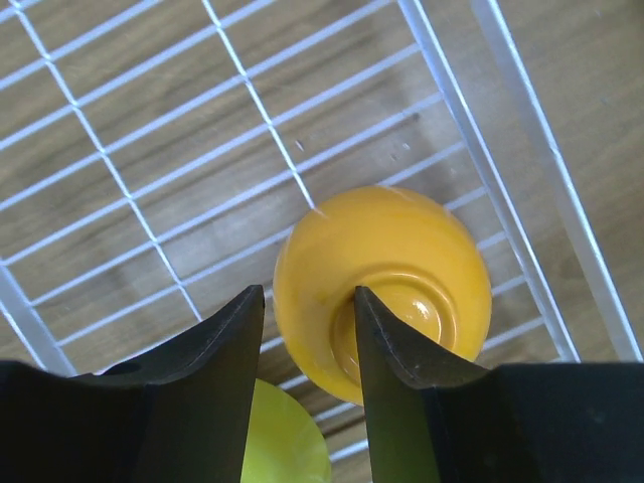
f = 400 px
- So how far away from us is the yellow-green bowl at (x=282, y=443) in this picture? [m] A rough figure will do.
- About 0.19 meters.
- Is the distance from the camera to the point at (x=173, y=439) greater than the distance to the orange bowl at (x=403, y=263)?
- No.
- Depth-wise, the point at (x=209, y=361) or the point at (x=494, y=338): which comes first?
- The point at (x=209, y=361).
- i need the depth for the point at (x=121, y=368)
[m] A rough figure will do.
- About 0.08 meters.
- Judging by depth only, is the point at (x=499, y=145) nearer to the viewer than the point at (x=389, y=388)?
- No.
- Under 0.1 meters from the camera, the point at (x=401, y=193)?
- No.
